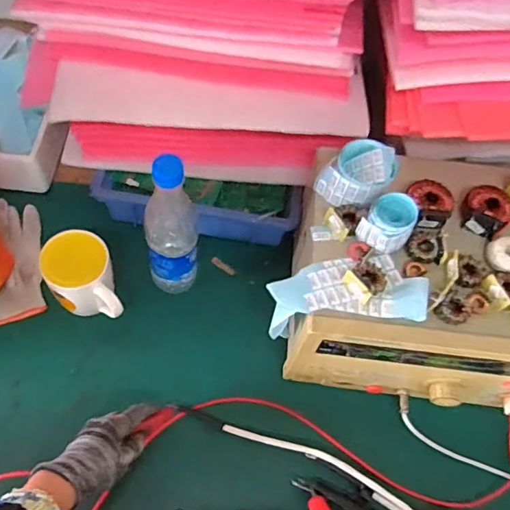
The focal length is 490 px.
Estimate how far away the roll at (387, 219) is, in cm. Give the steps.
Endpoints: (408, 195), (372, 248)
True size ≈ 6.8 cm
Size in pixels = √((408 − 372)² + (248 − 195)²) = 64 px
Depth = focal length × true size / size in pixels = 490 × 6.8 / 64 = 52.1 cm
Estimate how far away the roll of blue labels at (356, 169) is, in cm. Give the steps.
Endpoints: (386, 145), (330, 205)
True size ≈ 9.2 cm
Size in pixels = √((386 − 330)² + (205 − 145)²) = 82 px
Depth = focal length × true size / size in pixels = 490 × 9.2 / 82 = 55.0 cm
